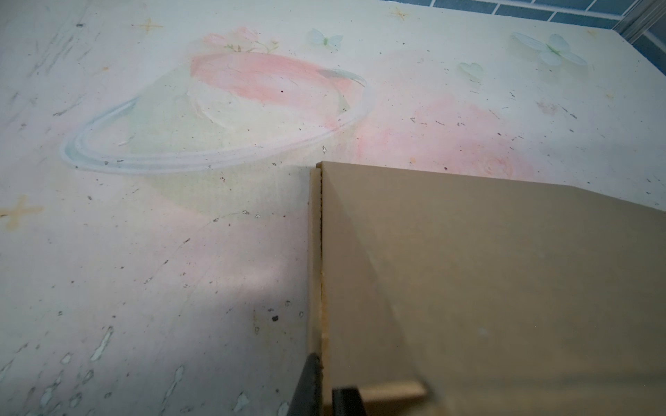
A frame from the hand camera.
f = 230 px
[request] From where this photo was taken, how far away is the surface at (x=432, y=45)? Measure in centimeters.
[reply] 32.9
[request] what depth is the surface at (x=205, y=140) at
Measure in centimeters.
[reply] 20.2
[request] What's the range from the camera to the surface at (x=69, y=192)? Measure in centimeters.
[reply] 16.7
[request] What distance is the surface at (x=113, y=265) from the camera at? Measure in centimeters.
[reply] 15.1
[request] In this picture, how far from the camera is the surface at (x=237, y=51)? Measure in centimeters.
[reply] 26.2
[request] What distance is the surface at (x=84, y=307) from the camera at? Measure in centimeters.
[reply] 13.9
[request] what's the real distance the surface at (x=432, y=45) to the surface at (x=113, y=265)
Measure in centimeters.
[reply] 42.8
